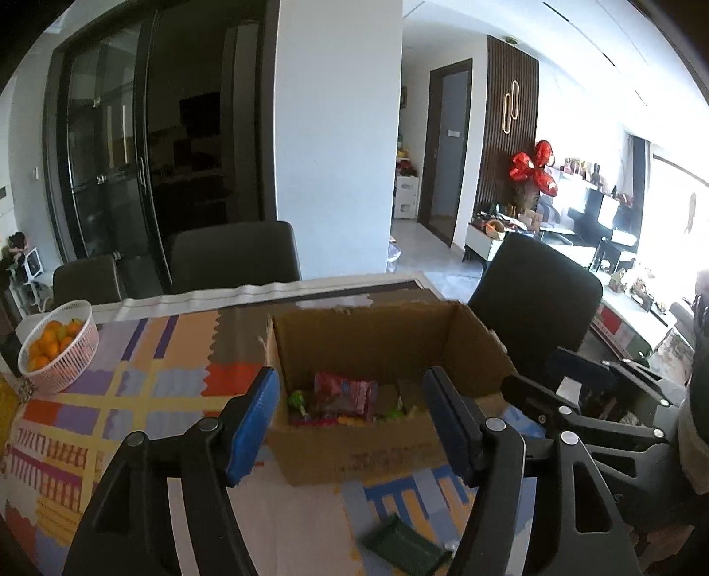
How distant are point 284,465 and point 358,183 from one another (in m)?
1.278

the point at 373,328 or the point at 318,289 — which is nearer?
the point at 373,328

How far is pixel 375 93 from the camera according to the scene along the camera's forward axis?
3.293 feet

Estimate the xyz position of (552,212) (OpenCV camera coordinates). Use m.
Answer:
(2.562, -1.134, 2.641)

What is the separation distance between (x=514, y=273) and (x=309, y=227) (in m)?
0.981

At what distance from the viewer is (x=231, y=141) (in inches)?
46.87

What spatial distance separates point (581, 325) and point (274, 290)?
77.0 cm

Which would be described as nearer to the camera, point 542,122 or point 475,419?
point 475,419

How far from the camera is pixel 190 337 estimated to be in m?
0.456

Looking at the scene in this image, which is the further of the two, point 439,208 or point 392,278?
point 439,208

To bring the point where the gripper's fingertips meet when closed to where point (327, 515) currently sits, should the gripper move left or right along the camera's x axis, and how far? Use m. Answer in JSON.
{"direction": "left", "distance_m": 0.026}

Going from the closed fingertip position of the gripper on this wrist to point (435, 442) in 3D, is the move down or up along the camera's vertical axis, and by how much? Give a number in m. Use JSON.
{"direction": "down", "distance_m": 0.100}

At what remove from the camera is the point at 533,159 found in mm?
1949

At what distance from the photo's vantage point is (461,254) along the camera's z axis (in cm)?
257.0

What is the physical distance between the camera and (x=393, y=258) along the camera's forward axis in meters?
1.983

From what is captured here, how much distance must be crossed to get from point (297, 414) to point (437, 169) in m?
3.573

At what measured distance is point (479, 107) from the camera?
1.793m

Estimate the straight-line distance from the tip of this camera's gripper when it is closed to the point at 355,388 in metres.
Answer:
0.196

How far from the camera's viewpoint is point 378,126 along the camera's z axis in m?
1.106

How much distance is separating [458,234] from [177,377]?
271.9cm

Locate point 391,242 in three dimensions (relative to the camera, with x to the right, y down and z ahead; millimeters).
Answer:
(321, -469, 2122)

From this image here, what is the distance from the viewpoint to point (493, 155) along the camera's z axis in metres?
1.958

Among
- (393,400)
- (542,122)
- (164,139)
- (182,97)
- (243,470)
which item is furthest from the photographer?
(164,139)

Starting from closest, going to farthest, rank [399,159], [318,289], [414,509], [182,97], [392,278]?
[414,509] → [318,289] → [392,278] → [182,97] → [399,159]

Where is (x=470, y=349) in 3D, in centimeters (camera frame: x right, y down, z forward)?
(14.3, 5.8, 30.2)

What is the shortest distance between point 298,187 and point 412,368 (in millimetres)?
1097

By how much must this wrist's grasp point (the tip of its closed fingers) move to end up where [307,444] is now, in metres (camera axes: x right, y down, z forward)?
(-0.034, 0.076, 0.058)
